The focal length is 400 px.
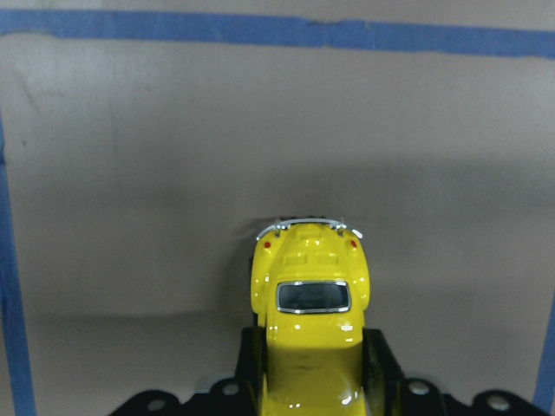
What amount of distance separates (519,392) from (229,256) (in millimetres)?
149

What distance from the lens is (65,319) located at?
0.177 metres

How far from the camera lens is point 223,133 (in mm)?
159

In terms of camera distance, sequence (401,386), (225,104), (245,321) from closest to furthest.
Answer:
(401,386) < (225,104) < (245,321)

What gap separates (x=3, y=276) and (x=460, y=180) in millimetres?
197

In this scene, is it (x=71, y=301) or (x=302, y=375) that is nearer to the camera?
(x=302, y=375)

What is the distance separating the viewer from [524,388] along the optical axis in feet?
0.611

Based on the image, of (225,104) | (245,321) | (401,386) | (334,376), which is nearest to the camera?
(401,386)

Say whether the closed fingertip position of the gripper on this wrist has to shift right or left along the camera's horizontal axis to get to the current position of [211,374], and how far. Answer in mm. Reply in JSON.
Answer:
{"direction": "left", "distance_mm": 44}

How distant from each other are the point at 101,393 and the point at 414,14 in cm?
21.0

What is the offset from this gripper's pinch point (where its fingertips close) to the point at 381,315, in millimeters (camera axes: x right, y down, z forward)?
(32, -11, 17)

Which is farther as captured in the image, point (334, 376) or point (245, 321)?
point (245, 321)

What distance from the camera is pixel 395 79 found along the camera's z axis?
6.10 inches

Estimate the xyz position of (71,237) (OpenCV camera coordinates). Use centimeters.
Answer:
(-8.7, 1.2, 16.9)

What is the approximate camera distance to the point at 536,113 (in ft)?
0.519

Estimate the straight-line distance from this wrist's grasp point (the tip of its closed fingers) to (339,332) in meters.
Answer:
0.031

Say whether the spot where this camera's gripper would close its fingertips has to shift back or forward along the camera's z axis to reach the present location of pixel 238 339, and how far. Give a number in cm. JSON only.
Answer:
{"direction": "forward", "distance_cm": 1.9}

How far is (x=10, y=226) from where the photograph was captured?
167 mm

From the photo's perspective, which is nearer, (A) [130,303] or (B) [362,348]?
(B) [362,348]

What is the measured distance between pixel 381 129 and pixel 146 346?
138mm

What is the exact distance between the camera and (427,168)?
163 mm

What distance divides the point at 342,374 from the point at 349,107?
0.098 meters

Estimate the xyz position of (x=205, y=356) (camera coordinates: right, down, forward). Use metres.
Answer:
(-0.033, 0.066, 0.181)

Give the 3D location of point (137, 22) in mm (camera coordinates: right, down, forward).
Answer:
(-53, -70, 150)

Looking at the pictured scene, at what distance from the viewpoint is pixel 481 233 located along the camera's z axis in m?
0.169

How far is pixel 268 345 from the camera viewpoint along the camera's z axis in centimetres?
13.9

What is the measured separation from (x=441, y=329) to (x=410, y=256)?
0.125ft
